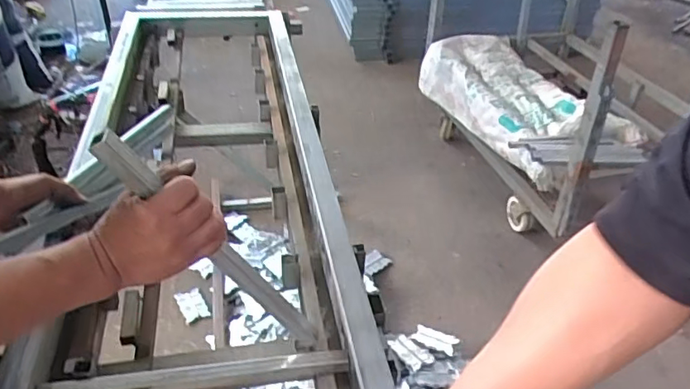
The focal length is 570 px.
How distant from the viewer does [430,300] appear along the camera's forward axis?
1.98 metres

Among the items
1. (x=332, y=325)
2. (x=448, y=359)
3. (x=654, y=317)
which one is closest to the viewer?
(x=654, y=317)

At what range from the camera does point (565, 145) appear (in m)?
2.02

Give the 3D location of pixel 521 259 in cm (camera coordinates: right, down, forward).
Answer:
(69.2, 25.4, 222.4)

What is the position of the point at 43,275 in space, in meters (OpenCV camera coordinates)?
(-0.259, 0.069, 0.487)

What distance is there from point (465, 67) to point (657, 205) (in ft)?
7.77

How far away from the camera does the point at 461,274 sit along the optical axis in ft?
6.92

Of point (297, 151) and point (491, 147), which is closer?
point (297, 151)

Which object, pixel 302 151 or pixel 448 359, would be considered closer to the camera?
pixel 302 151

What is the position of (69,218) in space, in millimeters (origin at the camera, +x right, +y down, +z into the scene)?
(-401, 34, 827)

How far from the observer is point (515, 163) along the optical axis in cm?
218.1

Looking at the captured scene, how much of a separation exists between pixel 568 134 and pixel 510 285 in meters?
0.60

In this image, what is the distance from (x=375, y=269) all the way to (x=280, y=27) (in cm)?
92.2

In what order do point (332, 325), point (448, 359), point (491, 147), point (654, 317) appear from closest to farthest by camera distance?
point (654, 317) < point (332, 325) < point (448, 359) < point (491, 147)

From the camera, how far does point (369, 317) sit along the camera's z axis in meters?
0.76

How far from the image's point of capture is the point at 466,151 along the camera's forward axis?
9.557 feet

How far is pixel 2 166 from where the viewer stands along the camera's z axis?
96.89 inches

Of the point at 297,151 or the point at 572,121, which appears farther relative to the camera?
the point at 572,121

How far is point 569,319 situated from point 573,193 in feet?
5.13

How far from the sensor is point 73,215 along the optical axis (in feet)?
2.72

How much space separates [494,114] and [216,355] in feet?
5.83

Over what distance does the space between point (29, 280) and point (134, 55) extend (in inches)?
42.50

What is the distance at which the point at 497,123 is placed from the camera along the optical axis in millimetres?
2290
